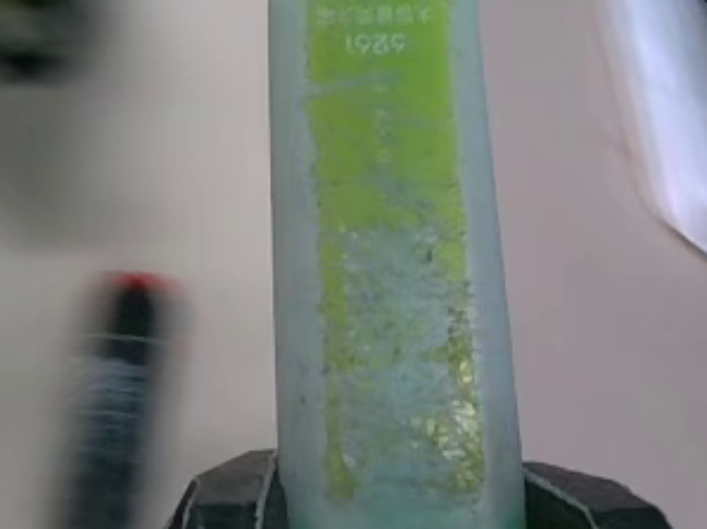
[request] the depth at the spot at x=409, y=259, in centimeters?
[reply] 9.6 centimeters
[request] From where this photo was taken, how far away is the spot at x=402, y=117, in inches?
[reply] 4.0 inches
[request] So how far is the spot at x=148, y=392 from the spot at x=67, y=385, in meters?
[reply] 0.018 meters
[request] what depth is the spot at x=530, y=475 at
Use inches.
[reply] 3.5 inches
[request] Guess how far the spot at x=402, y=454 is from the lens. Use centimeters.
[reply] 8.7 centimeters
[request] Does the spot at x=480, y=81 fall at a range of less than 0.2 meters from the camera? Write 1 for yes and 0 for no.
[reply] 1
